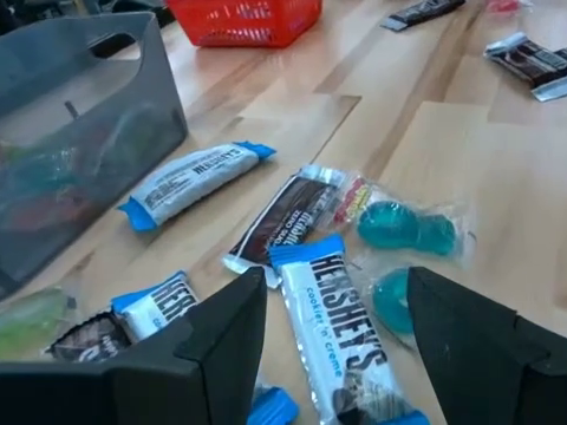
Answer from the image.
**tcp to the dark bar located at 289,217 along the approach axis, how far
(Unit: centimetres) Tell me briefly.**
7.9 cm more.

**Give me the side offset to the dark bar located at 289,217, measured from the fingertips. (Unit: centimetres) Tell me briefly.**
Looks like 1.7 cm left.

